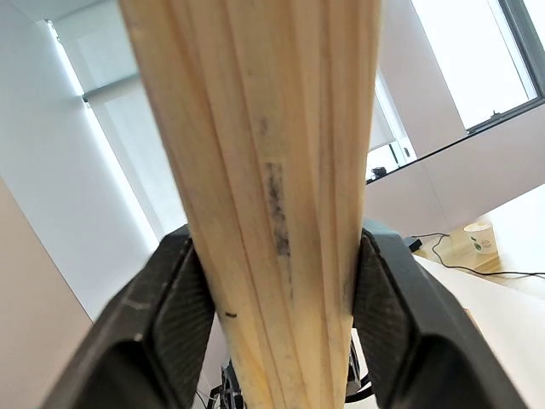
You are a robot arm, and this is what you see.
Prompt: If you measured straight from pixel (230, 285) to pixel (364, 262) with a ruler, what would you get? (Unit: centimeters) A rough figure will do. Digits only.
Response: 4

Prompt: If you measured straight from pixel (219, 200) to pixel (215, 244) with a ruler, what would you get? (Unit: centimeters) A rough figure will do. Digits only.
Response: 1

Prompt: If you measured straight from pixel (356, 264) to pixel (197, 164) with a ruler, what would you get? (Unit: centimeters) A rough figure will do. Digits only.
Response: 5

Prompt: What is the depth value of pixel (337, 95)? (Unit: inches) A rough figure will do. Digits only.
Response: 2

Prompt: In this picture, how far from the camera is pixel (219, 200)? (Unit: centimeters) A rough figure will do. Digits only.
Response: 6

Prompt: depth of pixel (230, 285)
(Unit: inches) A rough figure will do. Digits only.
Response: 3

